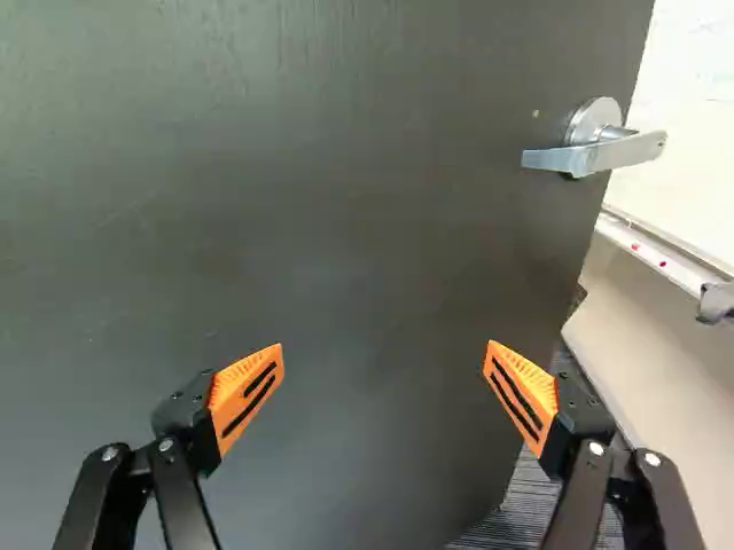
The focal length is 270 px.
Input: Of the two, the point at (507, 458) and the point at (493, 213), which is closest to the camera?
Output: point at (493, 213)
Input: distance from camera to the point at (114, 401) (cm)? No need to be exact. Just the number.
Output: 23
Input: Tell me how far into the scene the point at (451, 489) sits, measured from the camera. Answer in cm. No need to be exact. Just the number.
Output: 61
